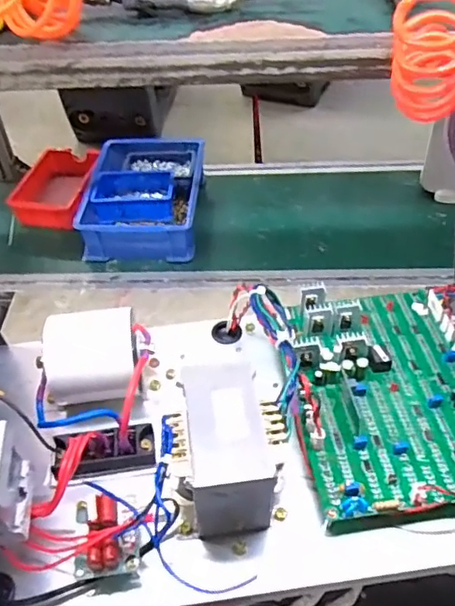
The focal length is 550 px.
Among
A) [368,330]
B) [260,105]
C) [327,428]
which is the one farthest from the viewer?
[260,105]

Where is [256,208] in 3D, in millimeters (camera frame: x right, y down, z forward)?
(59, -188, 1103)

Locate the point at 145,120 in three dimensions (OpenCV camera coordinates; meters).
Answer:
(-0.184, -0.409, 1.230)

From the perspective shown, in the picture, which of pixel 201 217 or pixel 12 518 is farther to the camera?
pixel 201 217

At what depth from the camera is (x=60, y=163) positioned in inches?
46.22

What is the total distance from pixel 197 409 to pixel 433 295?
0.885ft

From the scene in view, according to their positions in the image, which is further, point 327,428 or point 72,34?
point 72,34

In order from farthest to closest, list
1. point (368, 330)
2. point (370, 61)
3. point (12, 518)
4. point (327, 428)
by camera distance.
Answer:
point (370, 61) → point (368, 330) → point (327, 428) → point (12, 518)

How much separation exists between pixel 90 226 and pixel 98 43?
0.351 metres

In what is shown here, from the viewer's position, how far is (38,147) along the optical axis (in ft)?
4.212

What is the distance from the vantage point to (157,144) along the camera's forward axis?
1.136 metres

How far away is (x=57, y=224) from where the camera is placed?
1.055 metres

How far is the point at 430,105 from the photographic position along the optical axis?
570 mm

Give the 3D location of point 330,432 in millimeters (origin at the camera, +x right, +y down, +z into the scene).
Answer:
(82, 103, 446)

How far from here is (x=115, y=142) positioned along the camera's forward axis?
3.701 ft

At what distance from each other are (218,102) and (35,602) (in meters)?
1.265

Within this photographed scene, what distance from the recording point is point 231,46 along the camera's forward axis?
70.8cm

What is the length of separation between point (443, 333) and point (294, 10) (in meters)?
0.486

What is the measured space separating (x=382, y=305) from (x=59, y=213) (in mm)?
717

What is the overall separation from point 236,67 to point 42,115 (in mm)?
785

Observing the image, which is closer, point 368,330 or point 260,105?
point 368,330

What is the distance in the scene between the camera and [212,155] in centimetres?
124.6

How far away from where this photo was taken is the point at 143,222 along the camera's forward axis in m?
1.026
